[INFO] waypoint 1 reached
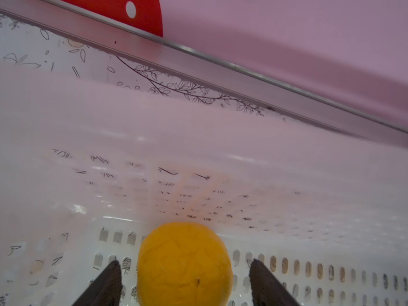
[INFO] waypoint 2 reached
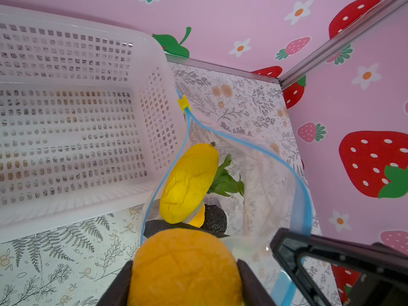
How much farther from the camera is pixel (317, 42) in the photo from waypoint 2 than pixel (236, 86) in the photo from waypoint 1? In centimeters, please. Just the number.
45.4
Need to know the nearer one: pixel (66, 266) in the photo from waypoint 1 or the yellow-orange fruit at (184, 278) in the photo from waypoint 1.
yellow-orange fruit at (184, 278) in the photo from waypoint 1
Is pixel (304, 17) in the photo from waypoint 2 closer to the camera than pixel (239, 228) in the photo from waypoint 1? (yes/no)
No.
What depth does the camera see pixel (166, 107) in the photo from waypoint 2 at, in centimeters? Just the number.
34.0
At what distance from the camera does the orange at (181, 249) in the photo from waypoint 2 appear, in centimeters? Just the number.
8.0
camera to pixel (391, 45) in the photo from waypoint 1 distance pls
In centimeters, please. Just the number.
15.0
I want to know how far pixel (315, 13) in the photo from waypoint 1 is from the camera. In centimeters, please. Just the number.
14.1
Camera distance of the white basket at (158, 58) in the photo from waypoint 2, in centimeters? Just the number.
34.4
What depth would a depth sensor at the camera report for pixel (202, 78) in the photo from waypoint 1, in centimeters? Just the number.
16.8
